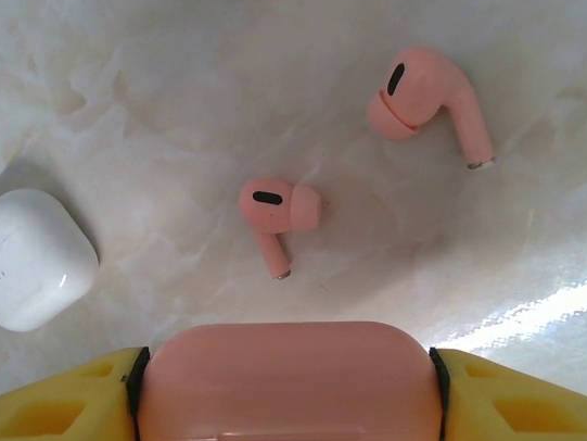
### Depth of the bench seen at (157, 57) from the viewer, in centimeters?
12.3 centimeters

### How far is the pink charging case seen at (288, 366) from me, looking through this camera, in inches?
3.1 inches

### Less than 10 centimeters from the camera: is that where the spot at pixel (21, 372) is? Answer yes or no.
no

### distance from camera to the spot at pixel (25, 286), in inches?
5.8 inches

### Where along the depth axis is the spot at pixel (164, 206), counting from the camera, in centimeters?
14.2 centimeters

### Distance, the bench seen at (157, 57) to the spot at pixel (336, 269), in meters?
0.082 meters

